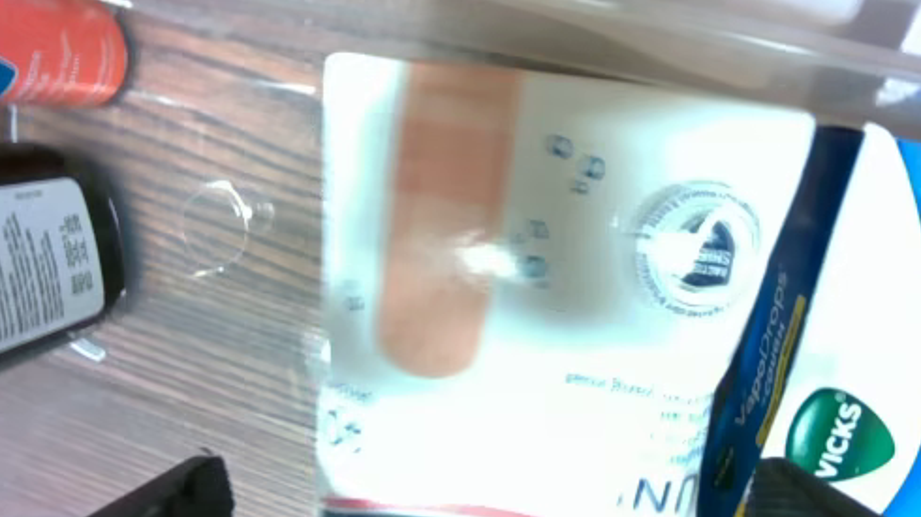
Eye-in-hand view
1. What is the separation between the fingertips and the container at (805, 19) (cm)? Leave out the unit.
12.0
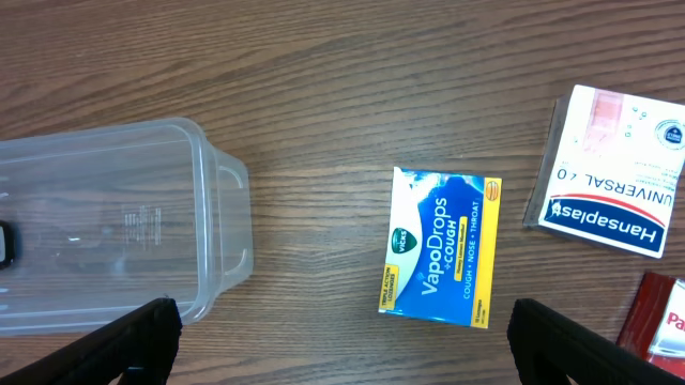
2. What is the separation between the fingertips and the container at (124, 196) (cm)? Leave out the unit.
32.3
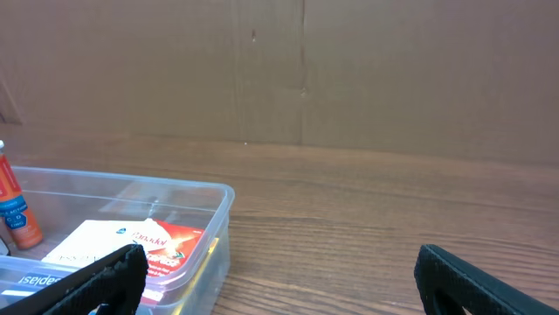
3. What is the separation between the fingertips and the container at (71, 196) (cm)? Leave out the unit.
36.3
